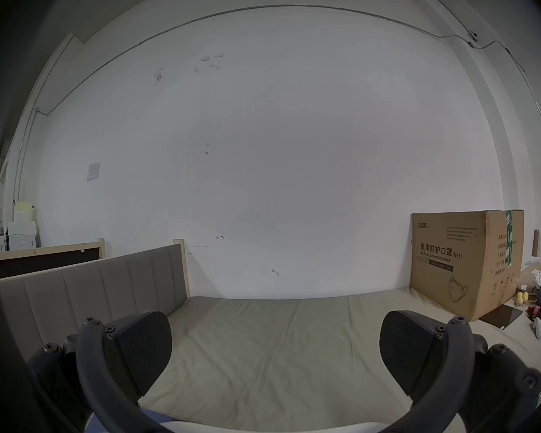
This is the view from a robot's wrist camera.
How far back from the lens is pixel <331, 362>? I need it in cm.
47.6 cm
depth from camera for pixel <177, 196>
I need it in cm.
115.0 cm
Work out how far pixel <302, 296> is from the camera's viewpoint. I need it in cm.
107.0 cm
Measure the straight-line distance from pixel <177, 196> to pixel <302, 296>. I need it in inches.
39.9 in
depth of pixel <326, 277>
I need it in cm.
106.0 cm
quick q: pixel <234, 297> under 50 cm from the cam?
no
